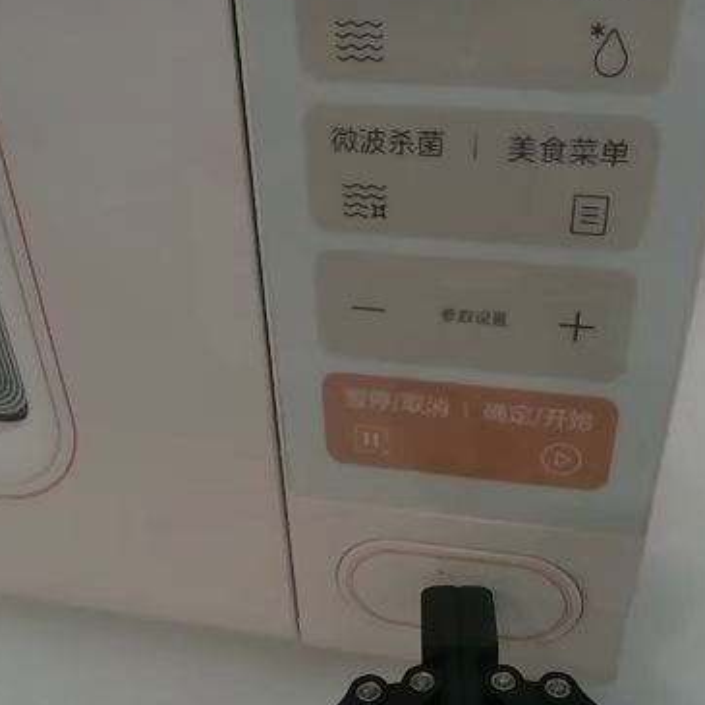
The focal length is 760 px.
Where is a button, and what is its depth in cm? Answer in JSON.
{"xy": [520, 319], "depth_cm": 13.8}
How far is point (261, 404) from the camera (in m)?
0.158
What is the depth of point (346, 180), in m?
0.131
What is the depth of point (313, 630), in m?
0.191
